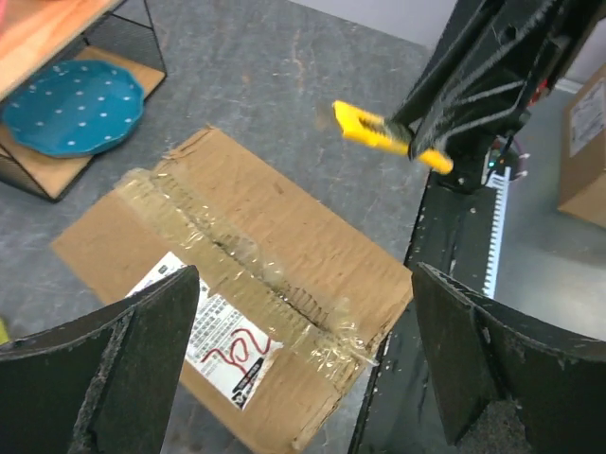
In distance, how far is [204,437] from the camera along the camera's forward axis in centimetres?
41.1

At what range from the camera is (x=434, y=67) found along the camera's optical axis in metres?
0.223

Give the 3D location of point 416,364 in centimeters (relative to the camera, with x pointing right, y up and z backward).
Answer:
(13.6, -17.3, -46.9)

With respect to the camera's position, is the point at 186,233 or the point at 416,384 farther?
the point at 416,384

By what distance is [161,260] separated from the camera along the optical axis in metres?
0.297

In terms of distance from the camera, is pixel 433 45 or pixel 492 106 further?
pixel 433 45

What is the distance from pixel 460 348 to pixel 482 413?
1.7 centimetres

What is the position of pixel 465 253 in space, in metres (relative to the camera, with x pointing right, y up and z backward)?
(0.233, -0.036, -0.552)

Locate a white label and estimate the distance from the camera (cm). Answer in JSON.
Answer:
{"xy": [213, 336], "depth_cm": 27.8}

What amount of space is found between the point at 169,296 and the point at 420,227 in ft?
1.636

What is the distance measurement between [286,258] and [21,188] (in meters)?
0.444

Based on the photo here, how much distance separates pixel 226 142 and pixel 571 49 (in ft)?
0.931

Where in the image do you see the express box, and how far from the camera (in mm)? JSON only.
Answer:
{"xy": [284, 236], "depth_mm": 330}

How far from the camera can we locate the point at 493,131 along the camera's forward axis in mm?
546

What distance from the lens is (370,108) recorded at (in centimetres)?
67.9

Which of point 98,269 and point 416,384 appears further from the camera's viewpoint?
point 416,384

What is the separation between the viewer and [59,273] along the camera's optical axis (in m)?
0.479

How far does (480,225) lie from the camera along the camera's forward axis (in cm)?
57.7

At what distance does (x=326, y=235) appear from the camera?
33.3 cm
